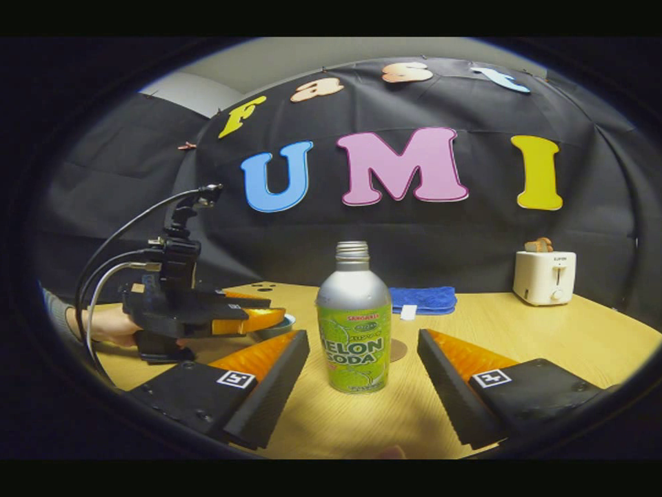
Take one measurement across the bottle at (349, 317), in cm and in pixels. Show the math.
Actual span ≈ 6.3 cm
Opposite edges: (318, 321), (391, 312)
Apparent span = sqrt((391 - 318)^2 + (321 - 312)^2) = 74 px
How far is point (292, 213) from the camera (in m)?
0.701
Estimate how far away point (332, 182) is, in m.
0.650
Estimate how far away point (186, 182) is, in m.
0.726
